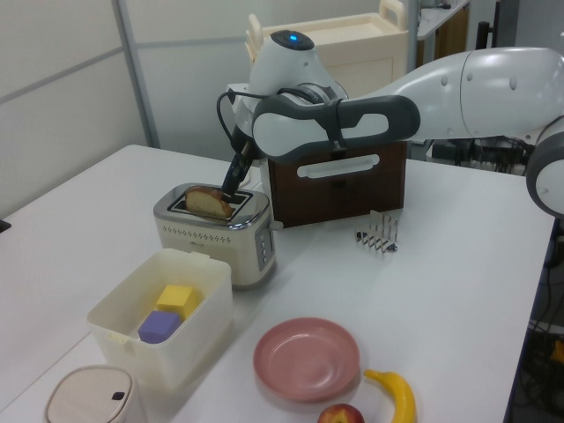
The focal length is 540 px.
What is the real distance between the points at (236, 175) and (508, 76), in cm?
49.3
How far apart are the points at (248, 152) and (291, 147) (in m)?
0.201
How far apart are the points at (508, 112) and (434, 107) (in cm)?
8.8
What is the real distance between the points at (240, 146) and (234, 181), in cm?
6.5
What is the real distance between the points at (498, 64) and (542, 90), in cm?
5.9
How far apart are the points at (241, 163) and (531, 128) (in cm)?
50.3
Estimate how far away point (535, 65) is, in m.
0.610
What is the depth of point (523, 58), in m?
0.621
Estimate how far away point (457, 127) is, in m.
0.682
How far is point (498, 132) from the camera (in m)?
0.666
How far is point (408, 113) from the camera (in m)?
0.676
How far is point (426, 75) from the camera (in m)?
0.682
